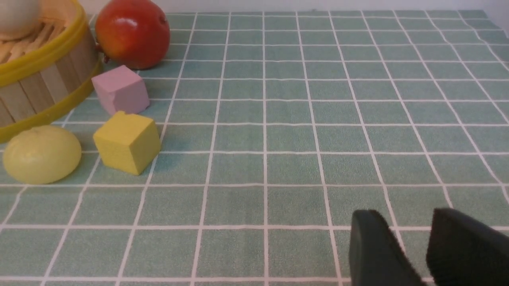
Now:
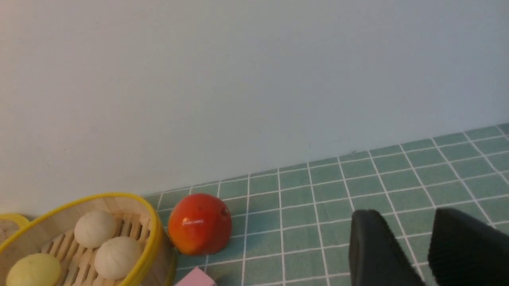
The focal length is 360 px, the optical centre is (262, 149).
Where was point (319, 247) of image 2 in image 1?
[261, 78]
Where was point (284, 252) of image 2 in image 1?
[223, 78]
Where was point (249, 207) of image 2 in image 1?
[192, 39]
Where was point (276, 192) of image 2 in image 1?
[224, 31]
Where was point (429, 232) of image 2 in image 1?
[372, 79]
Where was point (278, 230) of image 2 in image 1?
[220, 61]
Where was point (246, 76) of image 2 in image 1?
out of view
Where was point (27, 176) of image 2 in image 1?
out of view
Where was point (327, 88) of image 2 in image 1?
out of view
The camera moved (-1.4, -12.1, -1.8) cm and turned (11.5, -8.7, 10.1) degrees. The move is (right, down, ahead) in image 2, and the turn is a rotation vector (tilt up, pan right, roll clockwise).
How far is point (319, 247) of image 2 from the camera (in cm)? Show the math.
In image 1: (261, 78)
Lens distortion: small
With the camera's turn undone = (261, 78) rotated by (-11.5, 8.7, -10.1) degrees = (309, 147)
Disparity in y = 147 - 247 = -100 px
Pixels from centre = 147 - 149 = -2 px
Depth = (focal length * move down - pixels from centre * move ahead) / disparity = (360 * (-12.1) - (-2) * (-1.8)) / (-100) = (-4356 - 3.6) / (-100) = -4359.6 / (-100) = 43.6 cm
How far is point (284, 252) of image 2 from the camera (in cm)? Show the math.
In image 1: (223, 78)
Lens distortion: small
With the camera's turn undone = (223, 78) rotated by (-11.5, 8.7, -10.1) degrees = (273, 154)
Disparity in y = 154 - 252 = -98 px
Pixels from centre = 154 - 149 = 5 px
Depth = (focal length * move down - pixels from centre * move ahead) / disparity = (360 * (-12.1) - 5 * (-1.8)) / (-98) = (-4356 - (-9)) / (-98) = -4347 / (-98) = 44.4 cm
